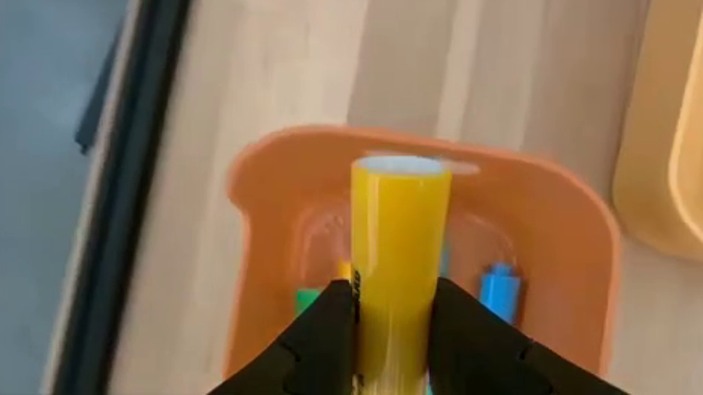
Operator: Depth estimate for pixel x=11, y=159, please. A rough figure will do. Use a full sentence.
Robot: Pixel x=11, y=159 has a depth from the camera of 41 inches.
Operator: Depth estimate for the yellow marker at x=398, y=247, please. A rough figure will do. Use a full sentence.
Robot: The yellow marker at x=398, y=247 has a depth from the camera of 3 inches.
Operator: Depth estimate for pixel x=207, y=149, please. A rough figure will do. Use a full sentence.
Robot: Pixel x=207, y=149 has a depth from the camera of 11 inches.
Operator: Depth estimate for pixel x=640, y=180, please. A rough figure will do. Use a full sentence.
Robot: Pixel x=640, y=180 has a depth from the camera of 9 inches.
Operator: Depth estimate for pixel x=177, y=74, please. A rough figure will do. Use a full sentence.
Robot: Pixel x=177, y=74 has a depth from the camera of 11 inches.
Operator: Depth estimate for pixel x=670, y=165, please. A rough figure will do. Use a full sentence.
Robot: Pixel x=670, y=165 has a depth from the camera of 7 inches.
